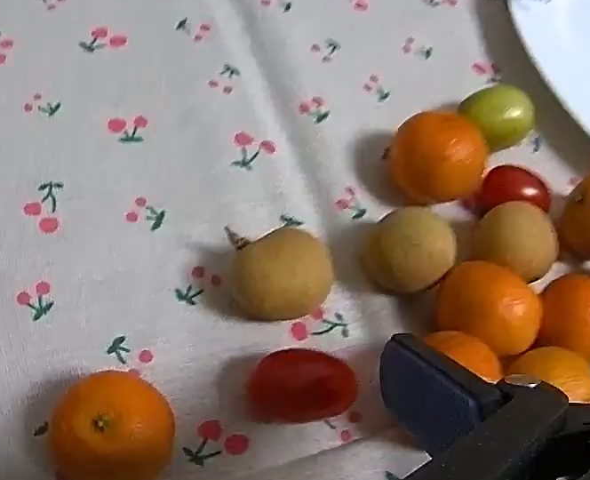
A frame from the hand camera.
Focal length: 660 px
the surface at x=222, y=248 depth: 20.7 cm.
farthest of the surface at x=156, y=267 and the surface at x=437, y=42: The surface at x=437, y=42.
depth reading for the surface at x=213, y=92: 23.7 cm.
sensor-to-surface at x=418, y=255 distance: 19.4 cm.
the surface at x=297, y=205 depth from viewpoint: 21.9 cm.
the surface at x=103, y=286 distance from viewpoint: 19.3 cm.
